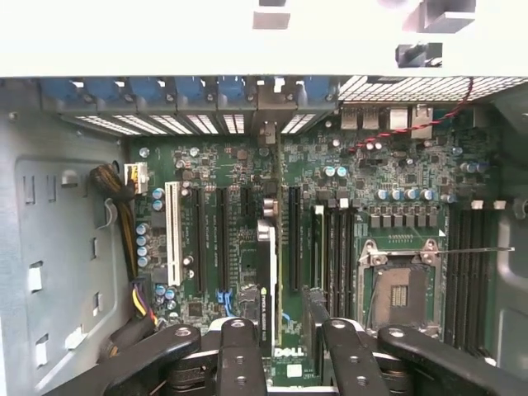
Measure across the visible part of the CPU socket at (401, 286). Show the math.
Real span ≈ 7.7 cm
Opposite edges: (358, 286), (440, 286)
Span in the image = 440 − 358 = 82 px
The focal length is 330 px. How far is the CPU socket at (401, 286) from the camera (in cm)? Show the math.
Distance from the camera = focal length × real span ÷ span in the image = 330 × 7.7 ÷ 82 = 31.0 cm
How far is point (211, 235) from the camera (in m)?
0.281
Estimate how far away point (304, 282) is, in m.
0.287
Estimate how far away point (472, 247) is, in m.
0.291
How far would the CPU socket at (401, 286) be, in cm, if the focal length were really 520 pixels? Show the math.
Distance from the camera = focal length × real span ÷ span in the image = 520 × 7.7 ÷ 82 = 48.8 cm
